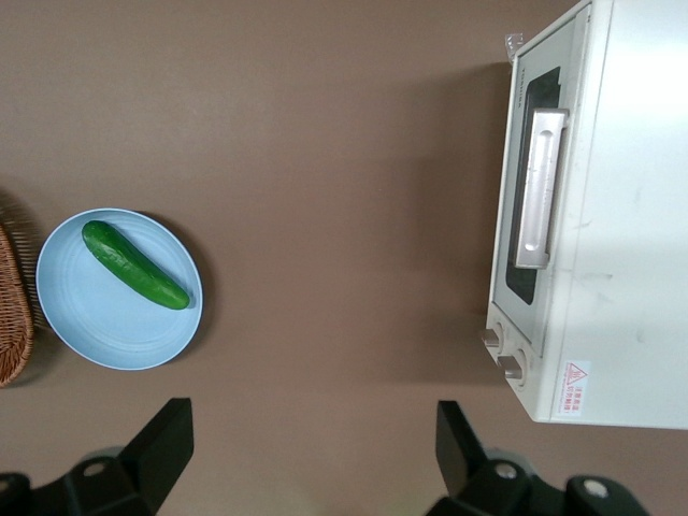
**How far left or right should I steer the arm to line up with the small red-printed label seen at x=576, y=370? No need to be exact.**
Right by 0.21 m

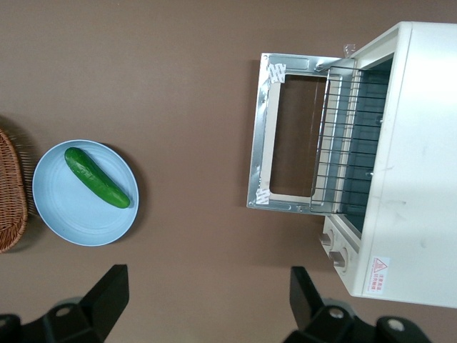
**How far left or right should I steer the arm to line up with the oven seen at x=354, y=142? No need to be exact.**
Right by 0.23 m

